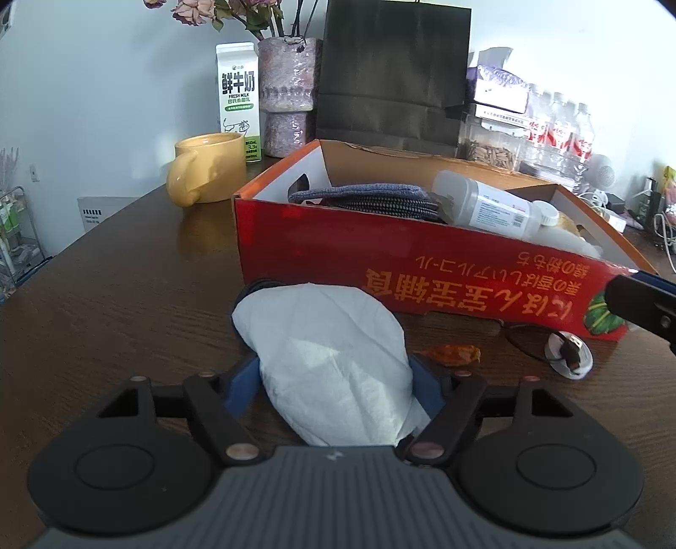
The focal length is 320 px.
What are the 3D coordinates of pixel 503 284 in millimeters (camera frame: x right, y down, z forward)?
(107, 1, 181)

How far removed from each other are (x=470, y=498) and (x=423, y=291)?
0.16 m

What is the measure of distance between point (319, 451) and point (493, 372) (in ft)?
0.50

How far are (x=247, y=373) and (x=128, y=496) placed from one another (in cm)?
8.5

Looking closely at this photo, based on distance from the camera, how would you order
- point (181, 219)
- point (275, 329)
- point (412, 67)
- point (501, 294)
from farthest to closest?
point (412, 67)
point (181, 219)
point (501, 294)
point (275, 329)

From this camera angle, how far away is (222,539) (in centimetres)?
3.4

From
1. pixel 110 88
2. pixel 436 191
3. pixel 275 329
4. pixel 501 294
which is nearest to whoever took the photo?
pixel 275 329

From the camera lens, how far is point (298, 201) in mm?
241

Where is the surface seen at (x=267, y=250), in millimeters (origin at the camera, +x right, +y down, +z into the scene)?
(-44, -20, 201)

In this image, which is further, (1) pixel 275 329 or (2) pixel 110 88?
(2) pixel 110 88

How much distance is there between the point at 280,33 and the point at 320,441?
0.60 m

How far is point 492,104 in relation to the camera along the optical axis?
1.351ft

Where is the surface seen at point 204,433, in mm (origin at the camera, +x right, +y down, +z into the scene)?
(-32, 37, 66)

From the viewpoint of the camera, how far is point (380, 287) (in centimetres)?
20.1

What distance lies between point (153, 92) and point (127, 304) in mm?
750

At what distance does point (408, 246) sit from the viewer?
0.18m

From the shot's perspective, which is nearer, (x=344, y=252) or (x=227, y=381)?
(x=227, y=381)

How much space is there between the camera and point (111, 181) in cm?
81.0

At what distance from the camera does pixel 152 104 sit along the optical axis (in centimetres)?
64.8

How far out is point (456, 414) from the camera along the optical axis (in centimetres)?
7.3

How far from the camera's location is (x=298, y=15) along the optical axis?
392 mm

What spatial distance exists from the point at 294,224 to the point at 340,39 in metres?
0.46

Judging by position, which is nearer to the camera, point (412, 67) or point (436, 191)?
point (436, 191)
